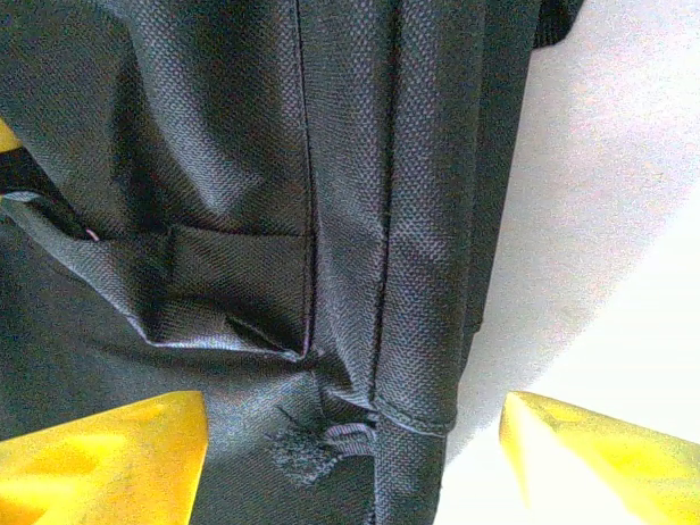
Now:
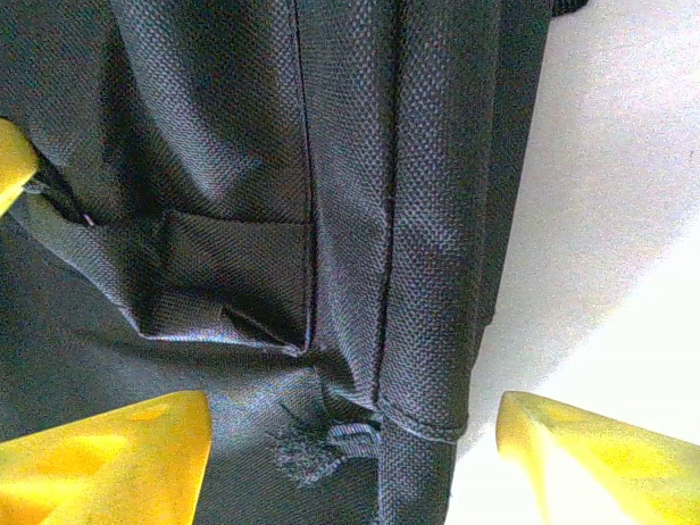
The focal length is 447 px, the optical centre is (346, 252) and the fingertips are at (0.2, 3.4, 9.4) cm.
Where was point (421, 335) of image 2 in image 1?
[414, 337]
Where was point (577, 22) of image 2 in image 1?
[558, 52]
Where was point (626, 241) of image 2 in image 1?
[606, 252]
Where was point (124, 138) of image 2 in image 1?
[132, 157]
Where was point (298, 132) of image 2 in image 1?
[300, 152]
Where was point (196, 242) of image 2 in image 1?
[200, 255]
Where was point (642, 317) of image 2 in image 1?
[623, 321]
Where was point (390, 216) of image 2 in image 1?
[386, 229]
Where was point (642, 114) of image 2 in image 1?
[618, 138]
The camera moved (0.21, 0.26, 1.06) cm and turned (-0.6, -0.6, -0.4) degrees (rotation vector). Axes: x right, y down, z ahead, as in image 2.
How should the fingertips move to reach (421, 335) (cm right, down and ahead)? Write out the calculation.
Same point in image 1: (414, 337)
Lens distortion: small
Without the rotation = (414, 337) rotated by (0.6, 0.6, 0.4) degrees = (418, 333)
Parallax in x = 418 - 421 = -3 px, too small to triangulate
Depth by eye ≈ 9.5 cm
Right of the camera = (x - centre x) × depth / focal length = (421 - 346) × 9.5 / 447 = 1.6 cm
Down from the camera = (y - centre y) × depth / focal length = (335 - 252) × 9.5 / 447 = 1.8 cm
From the fingertips = (right, down, depth) - fingertips = (1.6, 1.8, 9.5) - (0.2, 3.4, 9.4) = (1.4, -1.6, 0.1) cm
If I closed now, would that point be between the fingertips? maybe
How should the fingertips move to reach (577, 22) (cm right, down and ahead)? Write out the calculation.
Same point in image 1: (558, 52)
Lens distortion: small
Without the rotation = (558, 52) rotated by (0.6, 0.6, 0.4) degrees = (566, 47)
Parallax in y = 47 - 22 = 25 px
Pixels from centre = 47 - 252 = -205 px
Depth = (focal length × move down - pixels from centre × move ahead) / parallax = (447 × 0.26 - (-205) × 1.06) / 25 = (116.22 - (-217.3)) / 25 = 333.52 / 25 = 13.3 cm
Right of the camera ≈ 7.0 cm
Down from the camera ≈ -7.0 cm
From the fingertips = (right, down, depth) - fingertips = (7.0, -7.0, 13.3) - (0.2, 3.4, 9.4) = (6.8, -10.4, 3.9) cm
If I closed now, would that point be between the fingertips? no
